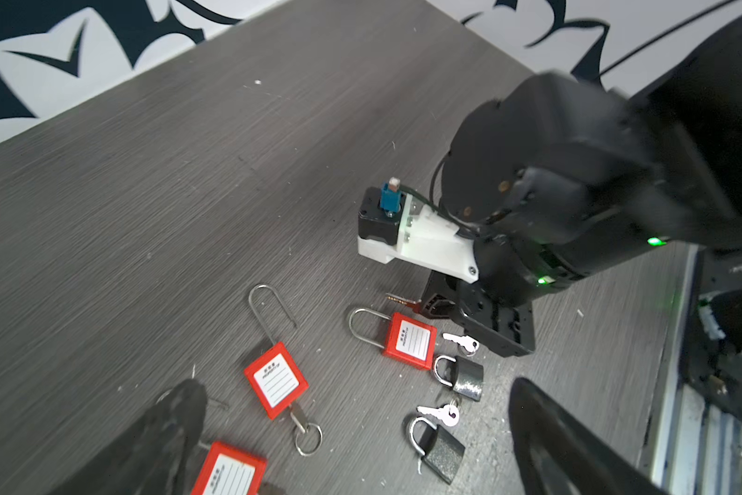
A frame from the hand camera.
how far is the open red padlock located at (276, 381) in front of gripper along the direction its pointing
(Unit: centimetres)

12.4 cm forward.

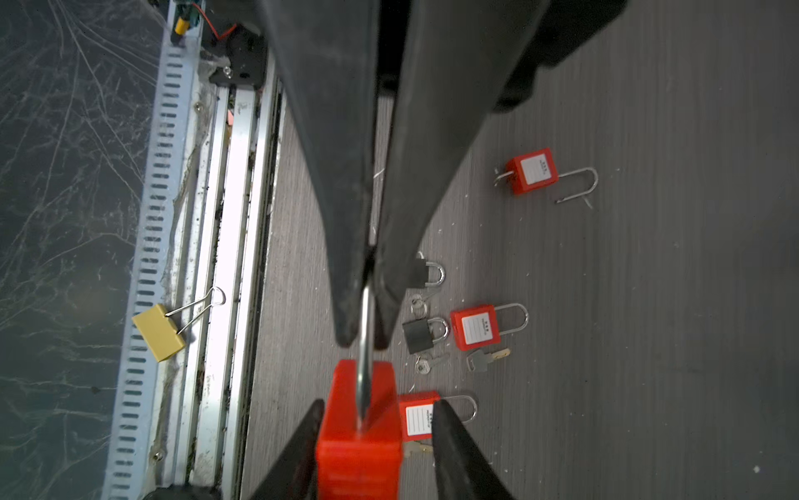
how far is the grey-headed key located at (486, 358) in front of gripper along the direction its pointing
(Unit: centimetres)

17.3 cm forward.

